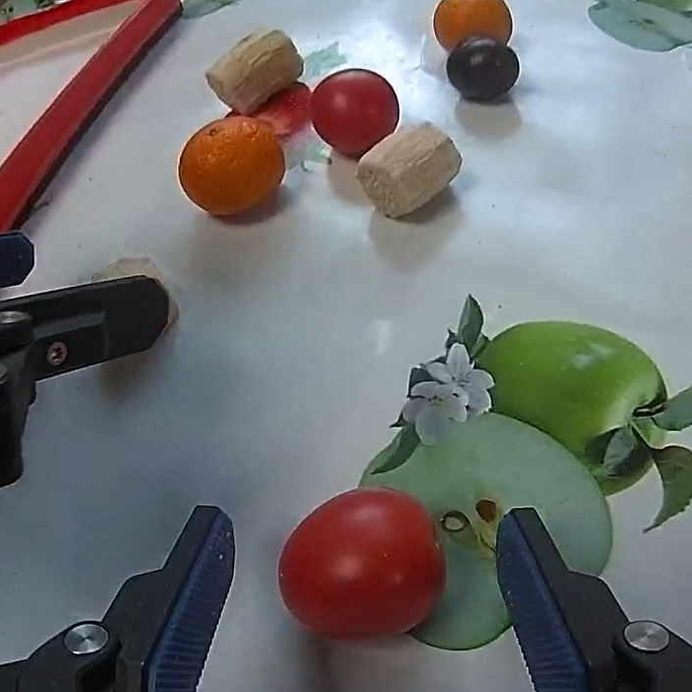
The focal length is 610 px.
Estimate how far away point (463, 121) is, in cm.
21.5
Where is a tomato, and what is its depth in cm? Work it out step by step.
Position in the image: (362, 561)
Opposite edges: (279, 586), (440, 547)
Size in pixels = √((440 - 279)² + (586 - 547)²) = 166 px
Real size ≈ 3.2 cm
Distance = focal length · real size / size in pixels = 610 · 3.2 / 166 = 11.8 cm
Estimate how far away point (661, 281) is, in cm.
16.0
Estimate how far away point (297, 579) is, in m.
0.112
